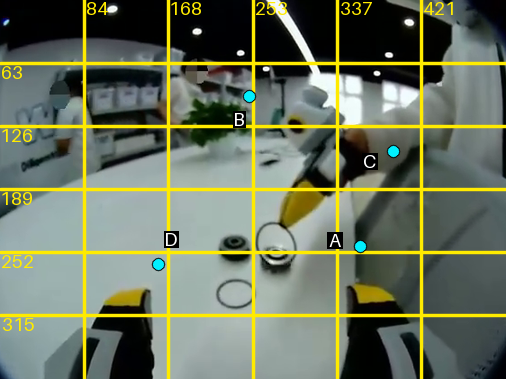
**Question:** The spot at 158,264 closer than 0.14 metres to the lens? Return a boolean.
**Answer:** false

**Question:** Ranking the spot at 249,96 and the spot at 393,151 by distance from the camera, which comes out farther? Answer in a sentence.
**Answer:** Checking the spot at 249,96 against the spot at 393,151, the farther from the camera turns out to be the spot at 249,96.

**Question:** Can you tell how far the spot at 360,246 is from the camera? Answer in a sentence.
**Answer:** The spot at 360,246 appears at a camera distance of 0.308 metres.

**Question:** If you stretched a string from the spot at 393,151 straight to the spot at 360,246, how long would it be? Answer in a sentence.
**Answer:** The vector from the spot at 393,151 to the spot at 360,246 has a length of 0.181 metres.

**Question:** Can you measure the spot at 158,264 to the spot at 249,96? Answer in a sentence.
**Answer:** In the real scene, the spot at 158,264 and the spot at 249,96 are separated by 4.950 metres, point to point.

